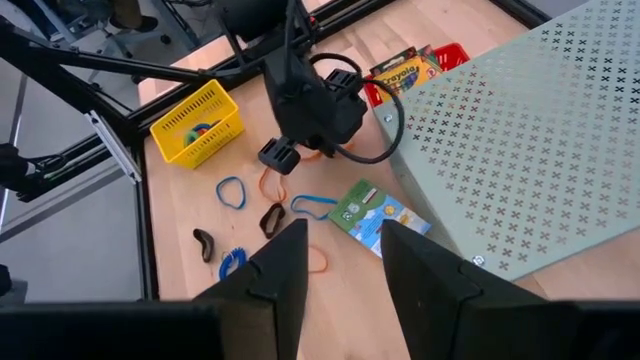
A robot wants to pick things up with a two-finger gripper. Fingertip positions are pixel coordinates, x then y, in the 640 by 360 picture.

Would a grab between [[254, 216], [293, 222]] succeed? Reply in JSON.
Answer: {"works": true}

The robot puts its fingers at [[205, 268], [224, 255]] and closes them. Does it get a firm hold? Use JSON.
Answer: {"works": false, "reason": "slips"}

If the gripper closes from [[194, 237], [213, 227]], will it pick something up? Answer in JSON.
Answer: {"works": true}

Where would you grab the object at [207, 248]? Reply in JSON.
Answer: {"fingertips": [[192, 250], [222, 233]]}

